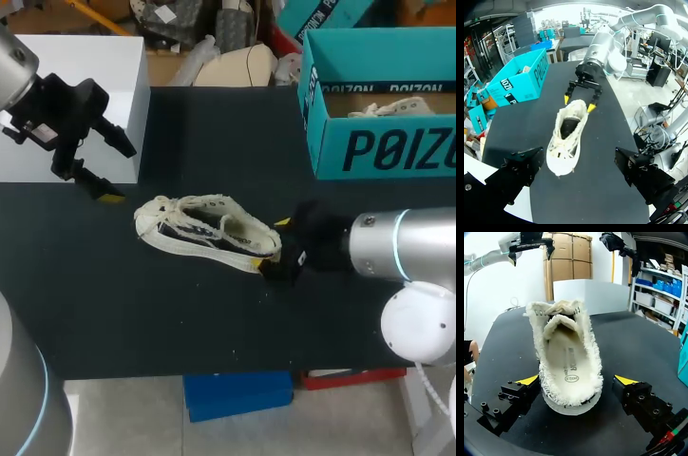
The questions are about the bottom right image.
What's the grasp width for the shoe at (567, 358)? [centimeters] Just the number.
7.1
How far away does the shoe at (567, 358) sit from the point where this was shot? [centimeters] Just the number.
12.9
